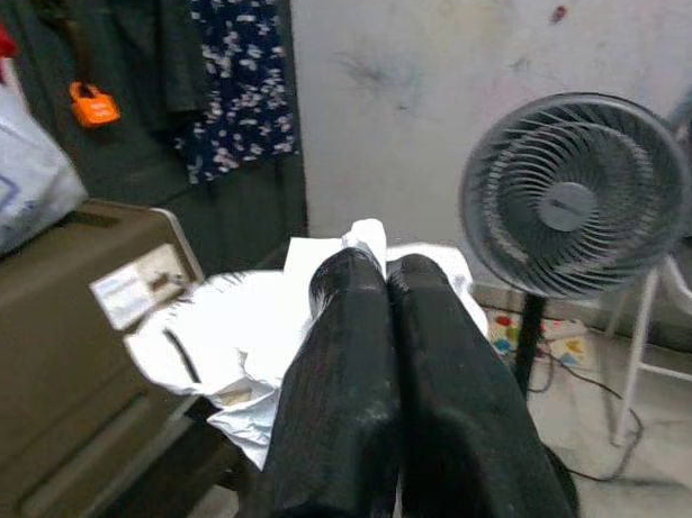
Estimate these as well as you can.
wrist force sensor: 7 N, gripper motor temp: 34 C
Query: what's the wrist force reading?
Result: 7 N
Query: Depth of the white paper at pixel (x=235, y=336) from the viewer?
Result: approx. 120 millimeters
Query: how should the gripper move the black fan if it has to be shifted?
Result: Hold it by the pole and keep its cord from snagging.
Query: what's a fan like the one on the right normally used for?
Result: blowing air to cool people or a room
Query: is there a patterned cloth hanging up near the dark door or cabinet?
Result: yes, a dark floral one
